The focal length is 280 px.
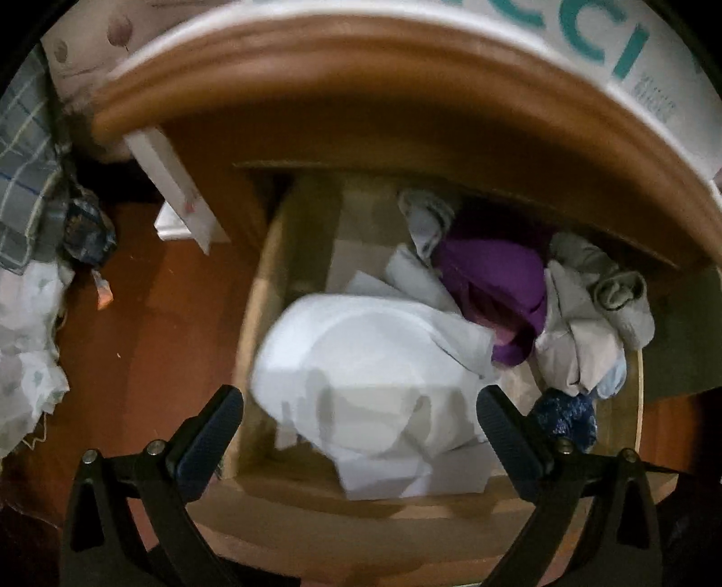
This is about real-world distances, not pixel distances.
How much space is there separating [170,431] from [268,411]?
0.472 meters

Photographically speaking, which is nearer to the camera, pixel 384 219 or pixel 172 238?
pixel 384 219

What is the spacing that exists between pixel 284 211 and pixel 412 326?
0.128 meters

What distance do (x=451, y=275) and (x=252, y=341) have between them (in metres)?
0.149

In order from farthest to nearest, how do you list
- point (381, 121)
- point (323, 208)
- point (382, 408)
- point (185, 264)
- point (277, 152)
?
point (185, 264), point (323, 208), point (382, 408), point (277, 152), point (381, 121)

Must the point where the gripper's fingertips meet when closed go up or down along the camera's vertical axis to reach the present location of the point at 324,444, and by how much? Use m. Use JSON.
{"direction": "down", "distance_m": 0.051}

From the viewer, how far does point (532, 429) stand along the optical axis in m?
0.069

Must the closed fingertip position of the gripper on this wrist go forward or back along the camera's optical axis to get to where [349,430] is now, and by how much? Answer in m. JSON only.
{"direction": "forward", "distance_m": 0.027}

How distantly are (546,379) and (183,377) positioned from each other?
0.601 m

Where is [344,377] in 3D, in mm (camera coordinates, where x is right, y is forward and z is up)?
(-9, 165, -43)

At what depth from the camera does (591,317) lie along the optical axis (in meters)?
0.181

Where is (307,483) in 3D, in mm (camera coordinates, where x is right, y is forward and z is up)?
(-38, 168, -127)

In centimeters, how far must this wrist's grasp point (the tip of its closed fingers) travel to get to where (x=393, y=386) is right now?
4.3

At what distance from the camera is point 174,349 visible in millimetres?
493

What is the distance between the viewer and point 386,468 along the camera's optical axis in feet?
0.507

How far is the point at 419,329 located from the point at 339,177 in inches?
7.37

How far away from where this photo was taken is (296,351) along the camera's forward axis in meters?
0.170

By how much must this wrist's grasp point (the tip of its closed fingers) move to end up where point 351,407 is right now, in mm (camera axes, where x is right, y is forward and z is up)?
(-5, 30, -26)

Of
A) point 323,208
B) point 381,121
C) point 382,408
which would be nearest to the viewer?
point 381,121

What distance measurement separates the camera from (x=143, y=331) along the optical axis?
0.502 metres

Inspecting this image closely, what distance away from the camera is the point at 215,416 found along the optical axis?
0.080 meters

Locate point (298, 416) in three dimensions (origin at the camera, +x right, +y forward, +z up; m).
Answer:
(-0.038, 0.163, -0.069)

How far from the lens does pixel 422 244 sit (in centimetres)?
21.4

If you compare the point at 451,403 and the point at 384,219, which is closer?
the point at 451,403

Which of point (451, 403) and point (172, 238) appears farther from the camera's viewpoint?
point (172, 238)

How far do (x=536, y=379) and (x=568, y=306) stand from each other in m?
0.080

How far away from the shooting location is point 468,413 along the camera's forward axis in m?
0.169
